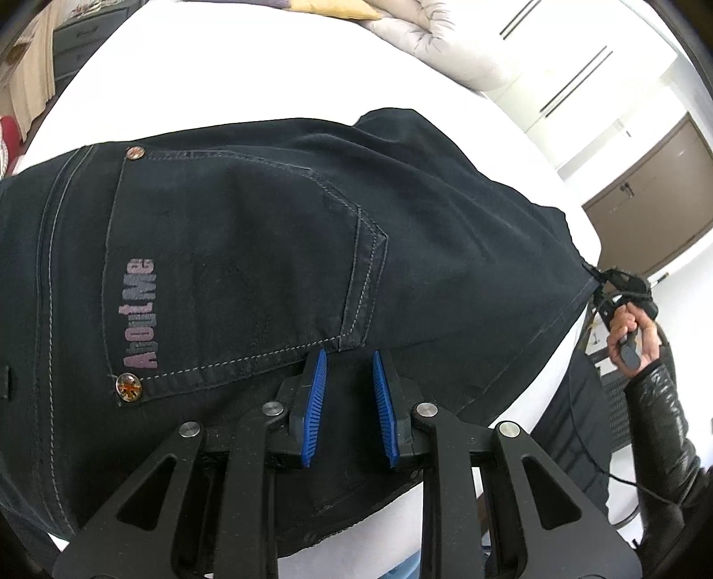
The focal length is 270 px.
[INFO] the surface at (331, 364) vs the surface at (423, 288) farther: the surface at (423, 288)
[INFO] camera depth of the surface at (423, 238): 18.3cm
[INFO] depth order the surface at (331, 507) vs the pants located at (276, 249) - farther: the pants located at (276, 249)
